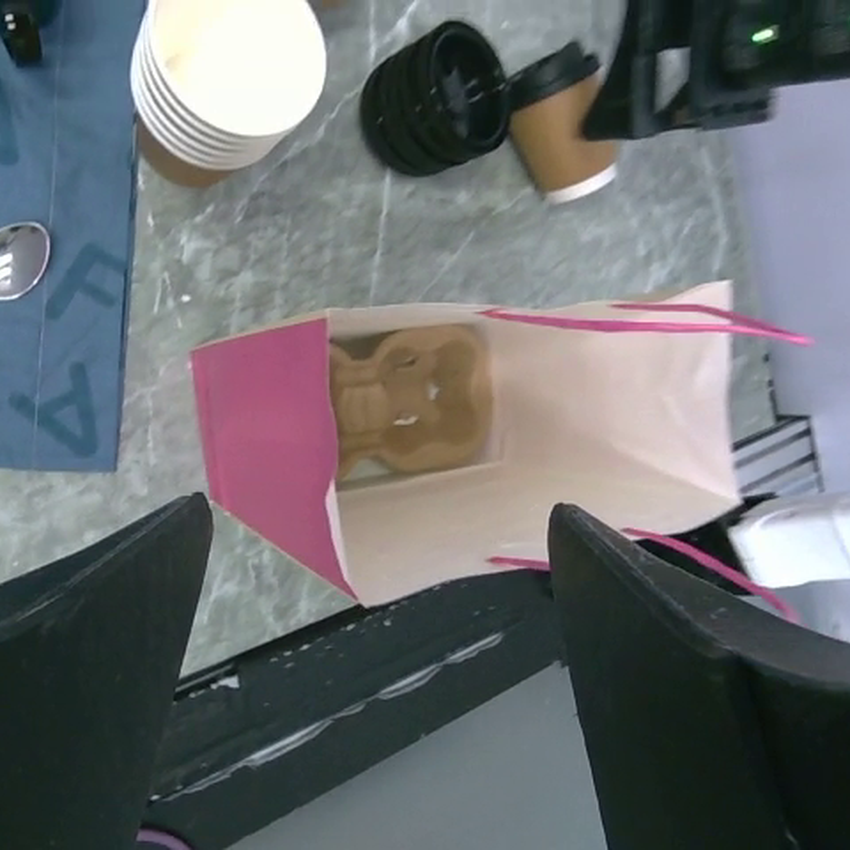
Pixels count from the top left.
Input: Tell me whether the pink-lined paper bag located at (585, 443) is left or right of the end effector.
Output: Right
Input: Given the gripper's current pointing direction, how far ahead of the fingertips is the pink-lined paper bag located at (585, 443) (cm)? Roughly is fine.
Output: Approximately 19 centimetres
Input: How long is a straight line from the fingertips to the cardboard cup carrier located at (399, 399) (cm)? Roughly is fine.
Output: Approximately 40 centimetres
